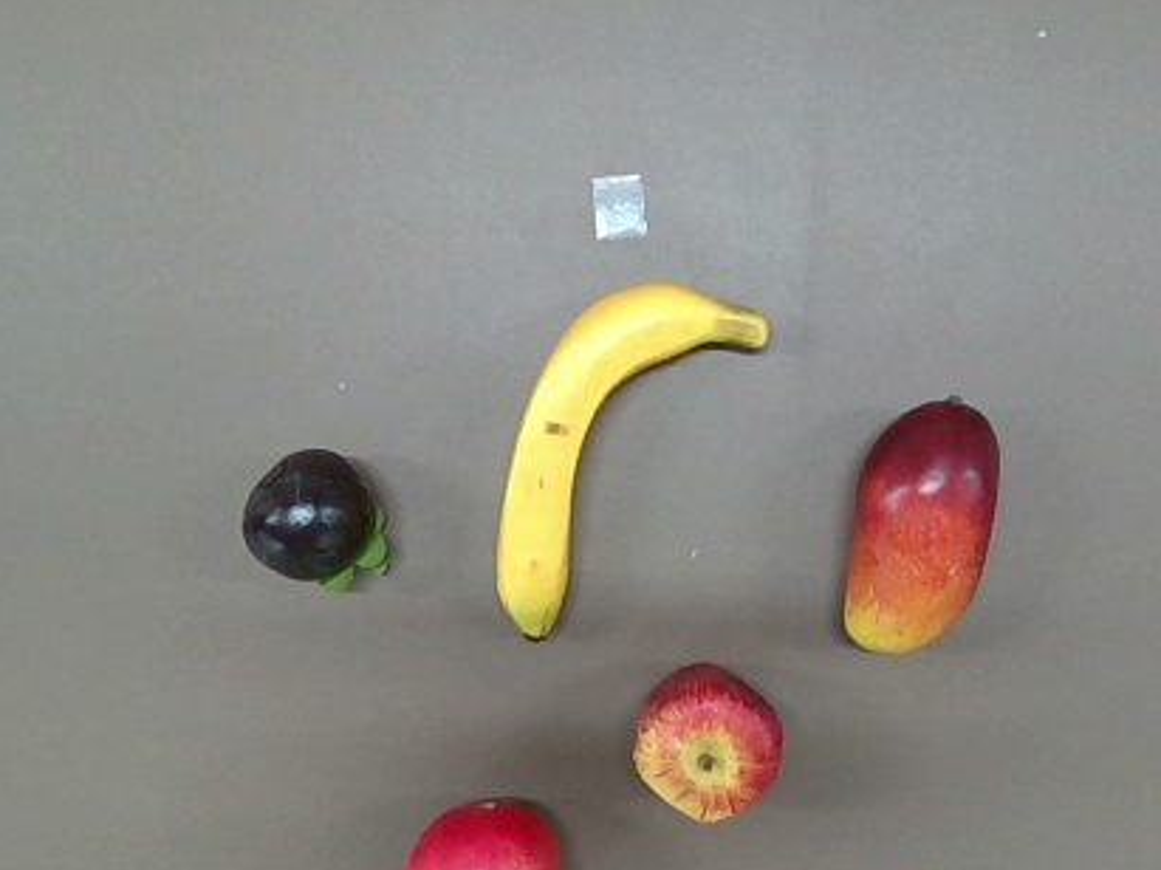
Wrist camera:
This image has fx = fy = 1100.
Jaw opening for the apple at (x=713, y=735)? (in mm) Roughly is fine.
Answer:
It's about 68mm across.
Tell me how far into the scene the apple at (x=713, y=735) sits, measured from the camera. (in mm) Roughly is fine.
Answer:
It's 493mm away.
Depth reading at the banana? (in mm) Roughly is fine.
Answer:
499mm from the camera.
